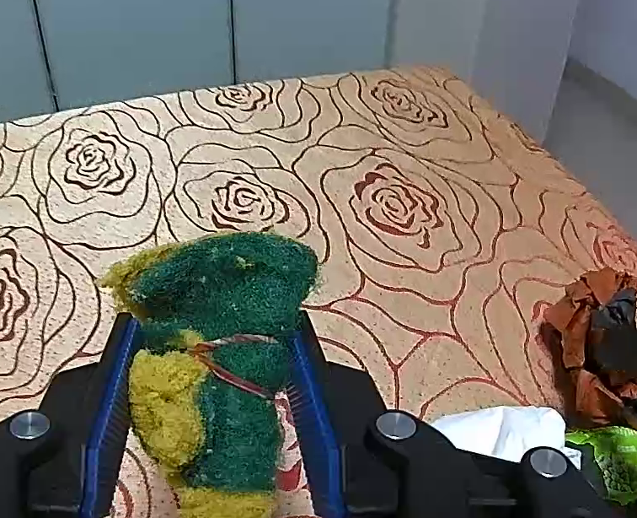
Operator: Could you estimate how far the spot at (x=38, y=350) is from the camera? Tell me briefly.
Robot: About 0.231 m from the camera.
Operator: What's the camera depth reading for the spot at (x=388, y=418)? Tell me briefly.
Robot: Maybe 0.086 m.
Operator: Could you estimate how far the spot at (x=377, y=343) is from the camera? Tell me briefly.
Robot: Its depth is about 0.259 m.
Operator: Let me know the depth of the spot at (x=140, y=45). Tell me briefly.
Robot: It's about 0.862 m away.
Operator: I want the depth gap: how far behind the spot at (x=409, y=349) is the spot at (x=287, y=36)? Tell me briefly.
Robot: Looks like 0.740 m.
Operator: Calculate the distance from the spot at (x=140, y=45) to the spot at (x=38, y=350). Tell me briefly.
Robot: Straight line: 0.793 m.
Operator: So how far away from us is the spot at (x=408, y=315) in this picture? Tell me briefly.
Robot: About 0.274 m from the camera.
